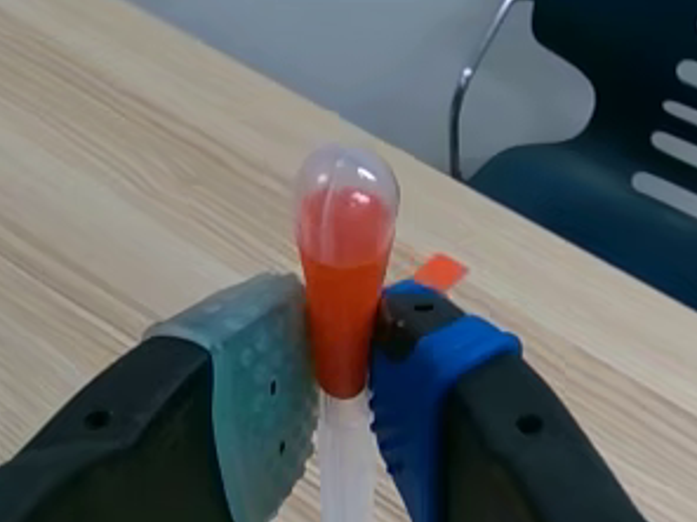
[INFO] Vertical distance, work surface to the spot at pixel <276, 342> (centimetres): 22.3
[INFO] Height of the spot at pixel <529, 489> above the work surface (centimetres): 24.0
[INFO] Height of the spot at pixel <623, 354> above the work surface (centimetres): 0.0
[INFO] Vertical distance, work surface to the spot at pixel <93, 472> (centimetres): 23.6
